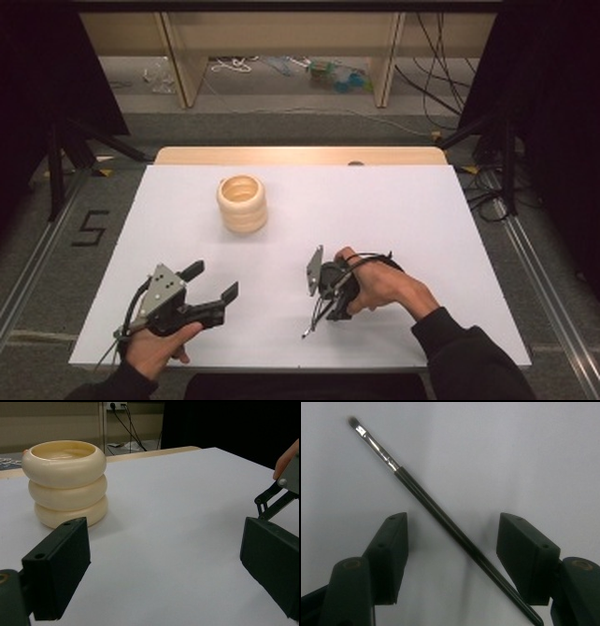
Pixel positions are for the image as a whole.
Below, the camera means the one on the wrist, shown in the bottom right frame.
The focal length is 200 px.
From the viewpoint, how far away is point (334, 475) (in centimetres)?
10.0

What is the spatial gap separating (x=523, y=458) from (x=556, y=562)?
62mm

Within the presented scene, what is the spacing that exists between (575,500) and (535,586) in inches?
2.66

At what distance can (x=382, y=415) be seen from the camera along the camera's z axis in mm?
100

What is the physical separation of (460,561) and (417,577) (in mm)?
25

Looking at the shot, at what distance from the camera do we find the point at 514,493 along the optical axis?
0.364 feet

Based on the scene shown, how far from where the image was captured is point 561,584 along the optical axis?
0.064 m

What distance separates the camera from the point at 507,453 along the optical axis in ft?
0.357

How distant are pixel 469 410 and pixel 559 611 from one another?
9.5 centimetres

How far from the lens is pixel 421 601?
0.110 meters

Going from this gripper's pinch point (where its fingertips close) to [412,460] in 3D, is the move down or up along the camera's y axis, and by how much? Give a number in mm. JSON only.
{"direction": "up", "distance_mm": 36}

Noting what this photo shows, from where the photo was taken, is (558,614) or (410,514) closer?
(558,614)

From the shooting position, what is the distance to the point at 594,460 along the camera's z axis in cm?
11.4

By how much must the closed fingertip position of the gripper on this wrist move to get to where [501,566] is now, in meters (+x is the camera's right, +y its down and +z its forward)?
(0.028, 0.020, 0.001)

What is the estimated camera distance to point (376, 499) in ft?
0.338

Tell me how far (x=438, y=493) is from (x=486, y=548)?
1.55 inches

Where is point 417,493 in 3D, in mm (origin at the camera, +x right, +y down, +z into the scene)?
(-17, -11, 103)

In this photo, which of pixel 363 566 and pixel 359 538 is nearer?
pixel 363 566

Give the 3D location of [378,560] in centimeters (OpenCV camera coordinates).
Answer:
(-2.4, 1.5, 6.5)

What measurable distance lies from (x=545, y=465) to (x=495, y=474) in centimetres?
2.7

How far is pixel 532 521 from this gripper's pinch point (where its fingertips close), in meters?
0.045

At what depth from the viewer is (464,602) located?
11.3 cm

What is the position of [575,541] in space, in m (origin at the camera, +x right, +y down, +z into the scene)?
(0.068, 0.015, 0.117)

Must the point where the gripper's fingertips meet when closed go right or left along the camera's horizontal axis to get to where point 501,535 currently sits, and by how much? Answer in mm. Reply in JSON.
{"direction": "right", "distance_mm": 23}

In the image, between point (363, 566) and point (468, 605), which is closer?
point (363, 566)
